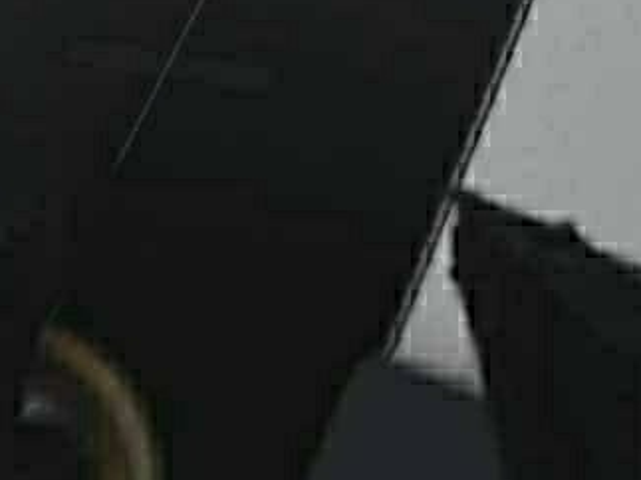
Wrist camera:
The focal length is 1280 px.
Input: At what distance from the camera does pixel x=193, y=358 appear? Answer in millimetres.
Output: That's 567 mm.
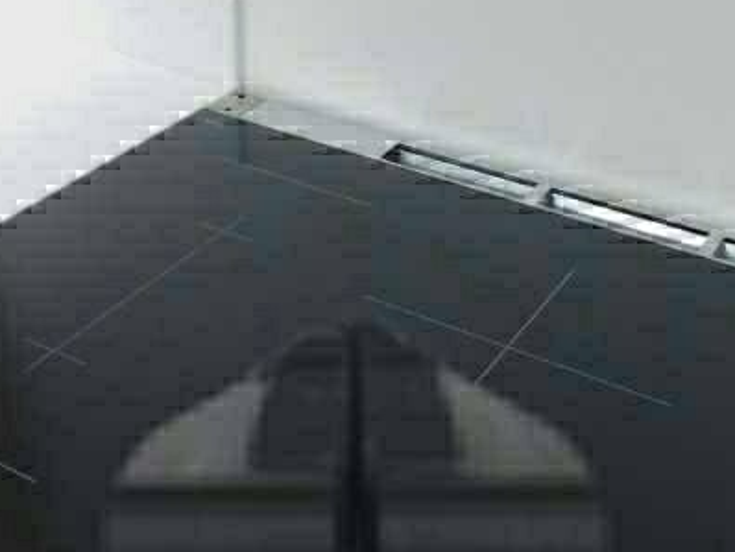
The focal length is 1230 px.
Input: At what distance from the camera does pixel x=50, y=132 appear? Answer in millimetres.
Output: That's 1089 mm.
